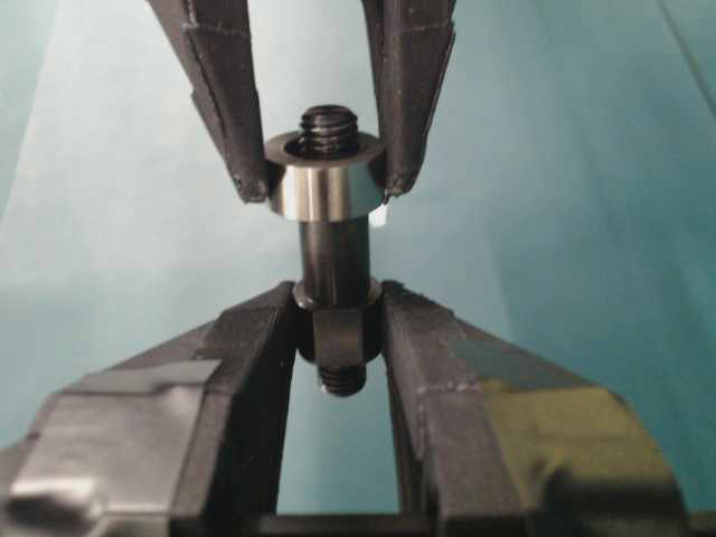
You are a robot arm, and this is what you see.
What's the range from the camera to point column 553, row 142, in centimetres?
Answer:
That's 28.8 centimetres.
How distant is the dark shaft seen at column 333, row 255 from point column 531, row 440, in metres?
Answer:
Straight line: 0.078 metres.
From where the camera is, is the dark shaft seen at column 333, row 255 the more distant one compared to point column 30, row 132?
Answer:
No.
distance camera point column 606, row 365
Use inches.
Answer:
9.4 inches, roughly.
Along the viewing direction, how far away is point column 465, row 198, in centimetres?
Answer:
It's 28.4 centimetres away.
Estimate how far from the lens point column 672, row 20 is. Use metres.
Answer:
I'd say 0.304 metres.
